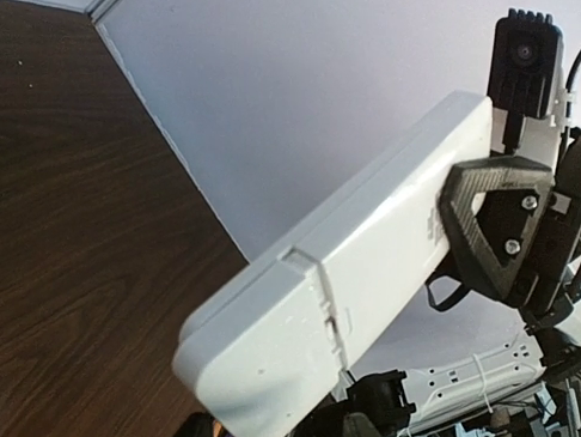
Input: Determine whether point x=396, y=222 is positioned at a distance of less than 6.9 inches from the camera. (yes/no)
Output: yes
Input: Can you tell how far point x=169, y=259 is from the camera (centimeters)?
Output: around 46.7 centimeters
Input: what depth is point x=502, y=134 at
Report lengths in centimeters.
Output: around 19.2 centimeters
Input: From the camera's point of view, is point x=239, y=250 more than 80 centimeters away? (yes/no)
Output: no
